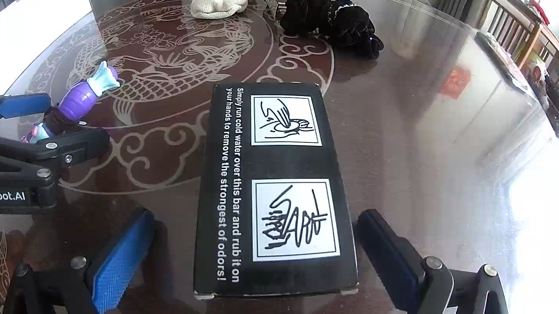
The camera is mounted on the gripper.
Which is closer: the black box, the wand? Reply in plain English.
That's the black box.

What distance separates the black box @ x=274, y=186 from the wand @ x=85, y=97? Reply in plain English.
Close to 0.143 m.

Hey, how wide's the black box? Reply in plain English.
0.054 m or so.

